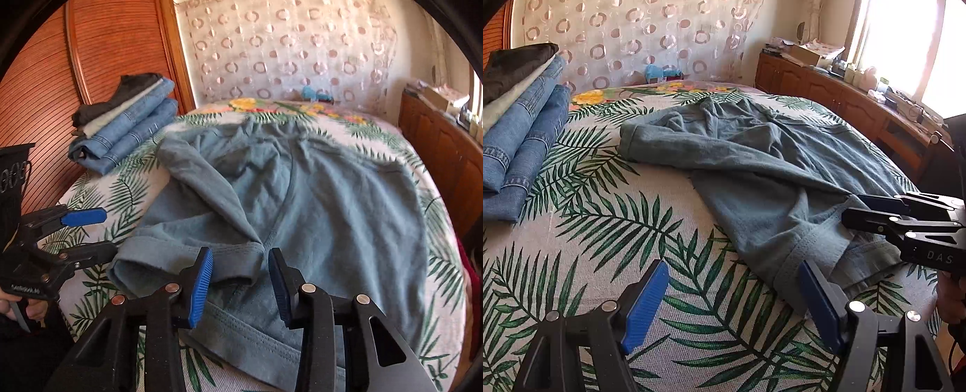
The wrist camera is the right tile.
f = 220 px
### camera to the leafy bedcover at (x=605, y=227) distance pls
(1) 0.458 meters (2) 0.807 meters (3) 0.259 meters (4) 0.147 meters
(4) 0.147 meters

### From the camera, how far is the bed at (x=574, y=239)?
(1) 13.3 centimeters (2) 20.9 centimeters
(1) 13.3 centimeters

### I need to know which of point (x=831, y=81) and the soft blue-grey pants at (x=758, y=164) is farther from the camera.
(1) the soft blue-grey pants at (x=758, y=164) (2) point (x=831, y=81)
(2) point (x=831, y=81)

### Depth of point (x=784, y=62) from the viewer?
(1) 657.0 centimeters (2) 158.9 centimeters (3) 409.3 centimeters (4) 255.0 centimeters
(2) 158.9 centimeters

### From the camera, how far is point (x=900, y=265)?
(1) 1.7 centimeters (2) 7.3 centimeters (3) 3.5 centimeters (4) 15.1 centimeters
(4) 15.1 centimeters

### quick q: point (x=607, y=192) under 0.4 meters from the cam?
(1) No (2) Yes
(2) Yes

